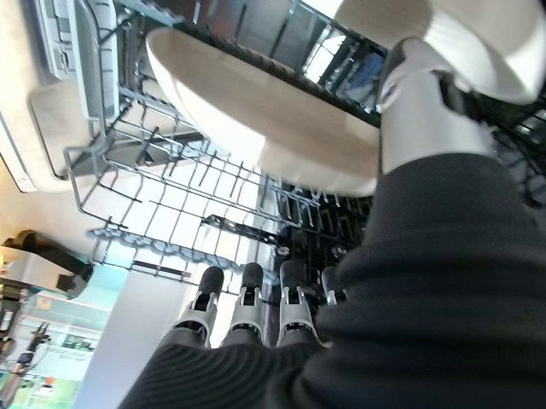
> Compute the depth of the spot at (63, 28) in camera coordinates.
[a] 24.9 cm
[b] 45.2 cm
a
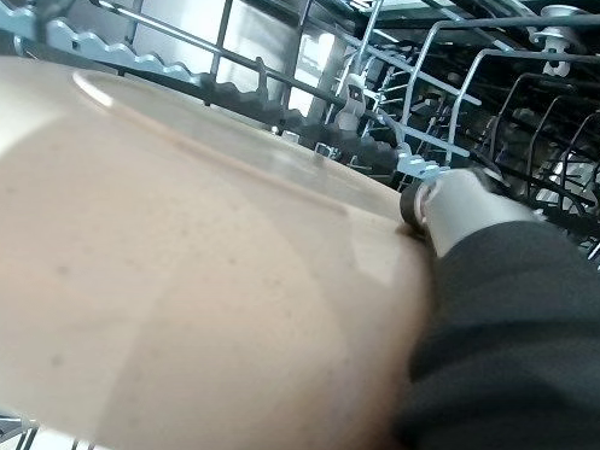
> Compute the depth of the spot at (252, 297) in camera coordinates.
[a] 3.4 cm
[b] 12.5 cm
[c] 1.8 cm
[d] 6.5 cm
d
